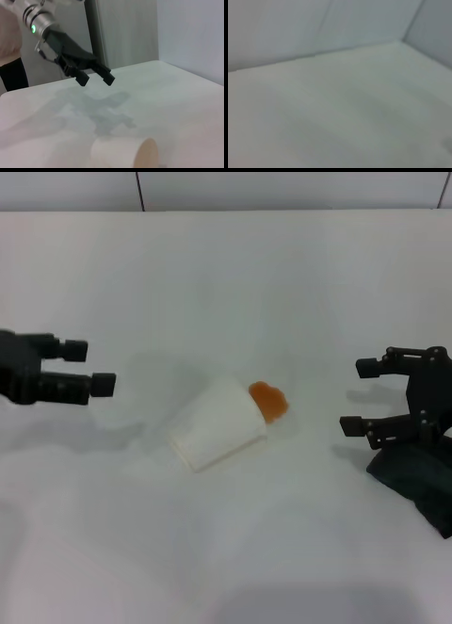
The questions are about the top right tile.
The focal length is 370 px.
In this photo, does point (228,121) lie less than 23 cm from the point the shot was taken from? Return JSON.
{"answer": false}
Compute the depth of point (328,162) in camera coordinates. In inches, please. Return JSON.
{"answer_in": 17.1}
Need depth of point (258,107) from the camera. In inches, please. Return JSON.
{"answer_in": 18.9}
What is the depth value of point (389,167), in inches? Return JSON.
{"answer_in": 18.3}
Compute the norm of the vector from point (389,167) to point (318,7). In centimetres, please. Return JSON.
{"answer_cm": 29.6}
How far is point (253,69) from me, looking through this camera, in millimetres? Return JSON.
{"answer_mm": 564}
